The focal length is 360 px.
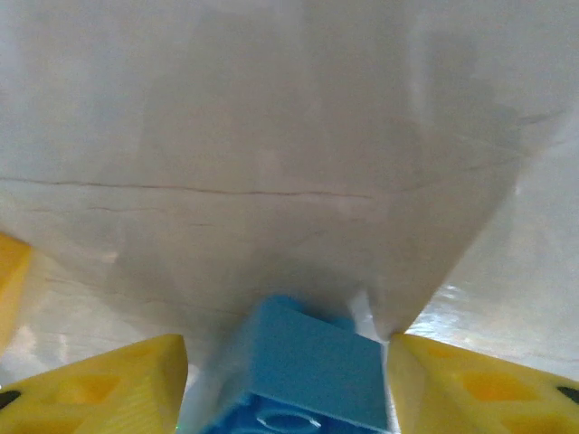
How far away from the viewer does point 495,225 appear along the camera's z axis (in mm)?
62

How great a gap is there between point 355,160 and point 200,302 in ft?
0.179

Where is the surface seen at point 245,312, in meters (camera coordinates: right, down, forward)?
(-0.010, 0.024, 0.089)

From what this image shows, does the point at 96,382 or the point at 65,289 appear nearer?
the point at 96,382

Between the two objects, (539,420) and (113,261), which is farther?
(113,261)

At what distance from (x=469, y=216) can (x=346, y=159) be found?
0.025 m

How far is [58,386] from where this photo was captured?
65 millimetres

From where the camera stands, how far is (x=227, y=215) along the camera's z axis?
68mm

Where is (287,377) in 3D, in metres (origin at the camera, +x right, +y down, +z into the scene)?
(0.001, 0.033, 0.072)

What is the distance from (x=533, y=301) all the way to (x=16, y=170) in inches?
4.21

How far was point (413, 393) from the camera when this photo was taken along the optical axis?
0.245 ft

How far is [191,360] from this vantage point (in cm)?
11.1

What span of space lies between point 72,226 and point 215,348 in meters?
0.053

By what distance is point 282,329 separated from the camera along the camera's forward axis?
0.257ft

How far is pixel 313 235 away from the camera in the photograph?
0.069 m

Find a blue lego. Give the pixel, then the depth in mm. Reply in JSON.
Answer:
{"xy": [308, 363], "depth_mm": 75}

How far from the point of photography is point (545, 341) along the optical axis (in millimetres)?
84

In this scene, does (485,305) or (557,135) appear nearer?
(557,135)
